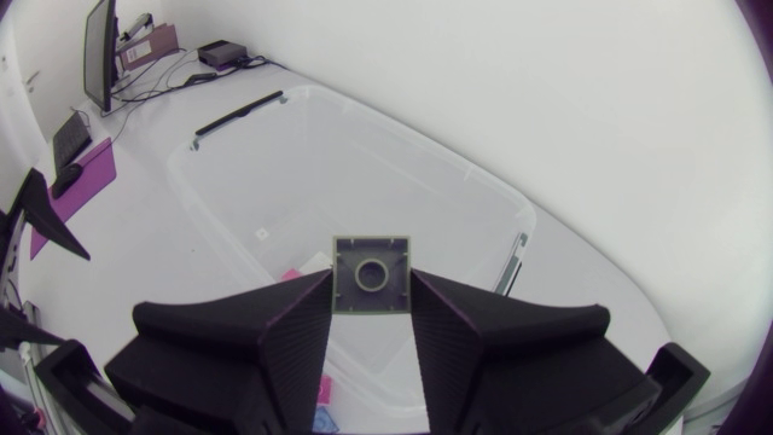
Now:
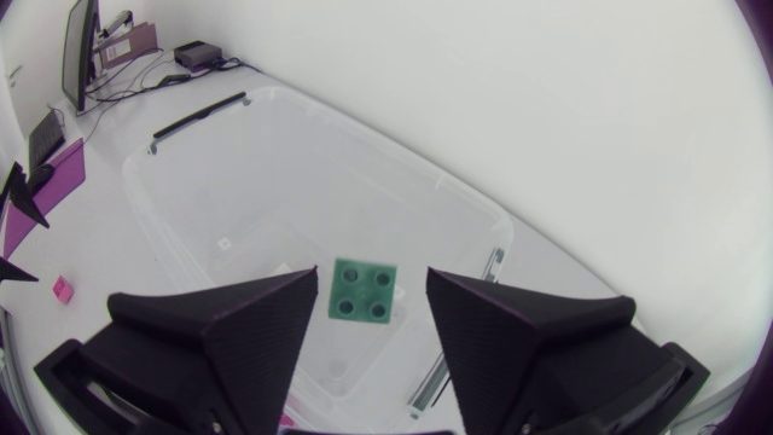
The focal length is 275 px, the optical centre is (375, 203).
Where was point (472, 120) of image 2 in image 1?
[496, 112]
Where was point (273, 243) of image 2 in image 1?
[310, 232]
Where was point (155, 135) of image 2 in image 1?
[197, 133]
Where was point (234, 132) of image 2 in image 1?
[273, 128]
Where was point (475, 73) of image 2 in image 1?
[497, 67]
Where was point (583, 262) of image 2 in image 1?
[604, 251]
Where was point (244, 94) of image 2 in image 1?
[281, 93]
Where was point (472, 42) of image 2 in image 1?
[493, 38]
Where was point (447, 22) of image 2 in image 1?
[468, 18]
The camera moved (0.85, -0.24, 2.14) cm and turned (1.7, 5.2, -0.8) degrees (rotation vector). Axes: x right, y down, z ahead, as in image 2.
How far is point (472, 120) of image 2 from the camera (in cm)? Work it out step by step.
Match in image 1: (496, 112)
Lens distortion: too large to triangulate
Estimated depth ≈ 43.8 cm
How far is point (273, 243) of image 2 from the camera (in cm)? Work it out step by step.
Match in image 1: (310, 232)
Lens distortion: small
With the camera's turn undone = (310, 232) rotated by (-1.7, -5.2, 0.8) degrees = (282, 240)
Shift in x = 282 − 273 = 9 px, too small to triangulate
Estimated depth ≈ 33.9 cm
